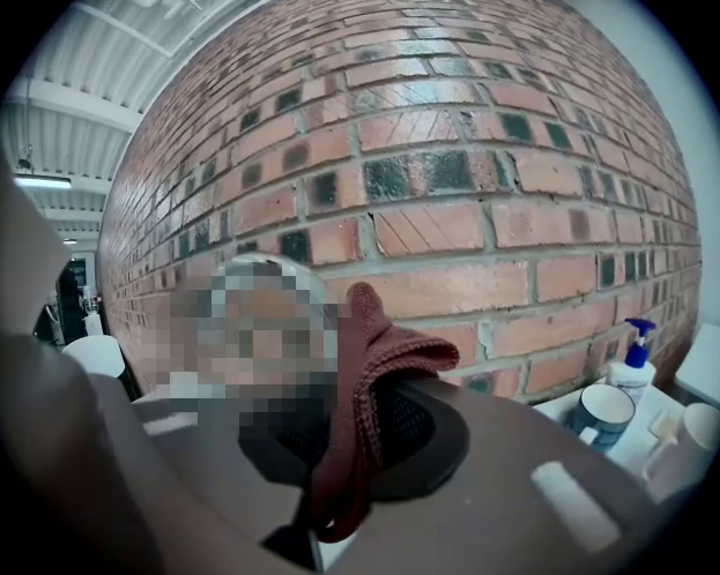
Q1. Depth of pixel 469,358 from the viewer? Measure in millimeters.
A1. Pixel 469,358 sits about 170 mm away.

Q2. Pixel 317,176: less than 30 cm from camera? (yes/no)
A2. yes

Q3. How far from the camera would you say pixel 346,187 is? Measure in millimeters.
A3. It's 177 mm away.

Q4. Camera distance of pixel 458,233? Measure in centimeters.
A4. The depth is 15.8 cm.

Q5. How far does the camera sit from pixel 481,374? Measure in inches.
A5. 6.6 in, roughly.

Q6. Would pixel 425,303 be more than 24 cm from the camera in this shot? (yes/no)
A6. no

